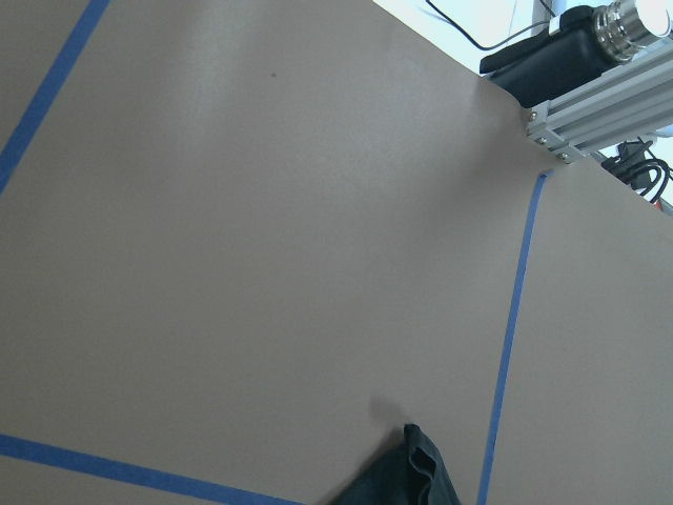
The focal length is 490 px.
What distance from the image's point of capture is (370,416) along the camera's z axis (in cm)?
35.4

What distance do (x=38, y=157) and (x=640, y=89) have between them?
0.44 m

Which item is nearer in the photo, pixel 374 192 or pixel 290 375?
pixel 290 375

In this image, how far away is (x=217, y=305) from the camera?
32.1 cm

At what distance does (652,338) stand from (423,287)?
1.030 ft

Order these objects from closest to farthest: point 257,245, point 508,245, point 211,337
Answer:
point 211,337 → point 257,245 → point 508,245

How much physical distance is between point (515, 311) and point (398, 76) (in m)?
0.23

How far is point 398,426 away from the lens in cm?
36.6

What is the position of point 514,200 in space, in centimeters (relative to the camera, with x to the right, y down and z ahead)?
(17.0, -5.3, 46.8)

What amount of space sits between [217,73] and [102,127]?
3.52 inches

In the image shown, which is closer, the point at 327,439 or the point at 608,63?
the point at 327,439

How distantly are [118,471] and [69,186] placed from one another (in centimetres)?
16.9

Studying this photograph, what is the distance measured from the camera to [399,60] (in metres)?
0.43

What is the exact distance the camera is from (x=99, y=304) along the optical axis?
28.9 centimetres

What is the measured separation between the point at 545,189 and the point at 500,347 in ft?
0.56

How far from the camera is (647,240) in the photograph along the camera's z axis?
0.56 metres

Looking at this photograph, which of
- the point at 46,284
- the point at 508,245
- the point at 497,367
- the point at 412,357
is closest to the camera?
the point at 46,284

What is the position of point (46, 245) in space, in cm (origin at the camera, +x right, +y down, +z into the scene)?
(-16.7, -0.6, 28.1)

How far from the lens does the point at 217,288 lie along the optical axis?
323 mm

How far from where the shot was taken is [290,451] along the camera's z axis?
0.32 meters

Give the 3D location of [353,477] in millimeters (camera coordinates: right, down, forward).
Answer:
(12, 154, 341)

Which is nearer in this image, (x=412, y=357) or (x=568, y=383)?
(x=412, y=357)

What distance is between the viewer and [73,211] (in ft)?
0.95
